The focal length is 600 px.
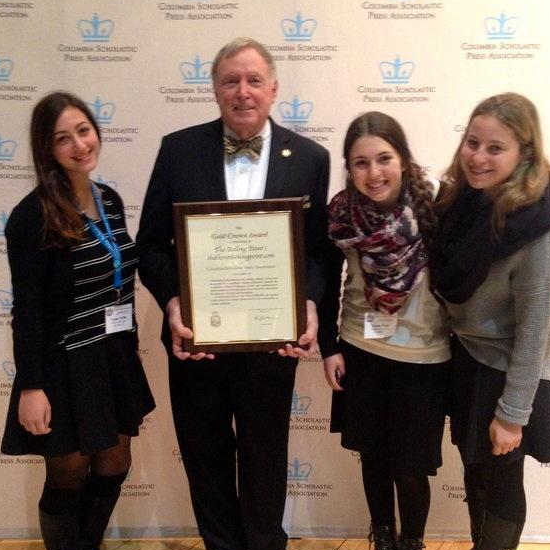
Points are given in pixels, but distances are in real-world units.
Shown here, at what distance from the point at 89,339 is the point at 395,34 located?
1629 mm

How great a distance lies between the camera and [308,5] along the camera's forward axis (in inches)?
91.9

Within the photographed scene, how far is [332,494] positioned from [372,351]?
107 centimetres

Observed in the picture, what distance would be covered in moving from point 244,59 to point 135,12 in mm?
790

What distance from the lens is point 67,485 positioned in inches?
79.3

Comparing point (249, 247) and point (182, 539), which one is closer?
point (249, 247)

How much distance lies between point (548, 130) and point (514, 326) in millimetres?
1009

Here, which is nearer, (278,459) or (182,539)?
(278,459)

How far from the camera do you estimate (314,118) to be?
7.94 feet

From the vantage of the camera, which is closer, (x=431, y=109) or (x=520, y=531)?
(x=520, y=531)

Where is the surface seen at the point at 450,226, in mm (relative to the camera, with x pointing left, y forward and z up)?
(-522, 1764, 144)

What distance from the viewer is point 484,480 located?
1.98 meters

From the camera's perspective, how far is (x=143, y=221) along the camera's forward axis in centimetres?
200

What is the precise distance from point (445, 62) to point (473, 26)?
0.55 feet

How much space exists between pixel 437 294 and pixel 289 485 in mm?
1294

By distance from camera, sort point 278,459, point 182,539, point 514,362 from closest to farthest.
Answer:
1. point 514,362
2. point 278,459
3. point 182,539

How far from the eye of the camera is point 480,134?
1679 millimetres

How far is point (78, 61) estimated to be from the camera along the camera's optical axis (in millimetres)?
2422

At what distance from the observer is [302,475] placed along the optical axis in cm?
268

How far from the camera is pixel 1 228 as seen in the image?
8.35ft

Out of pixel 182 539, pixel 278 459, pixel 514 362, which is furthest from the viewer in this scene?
pixel 182 539

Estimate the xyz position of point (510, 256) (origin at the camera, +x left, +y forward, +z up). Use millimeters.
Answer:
(-661, 1665, 52)

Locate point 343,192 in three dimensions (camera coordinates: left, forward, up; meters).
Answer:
(-0.22, 1.93, 0.27)
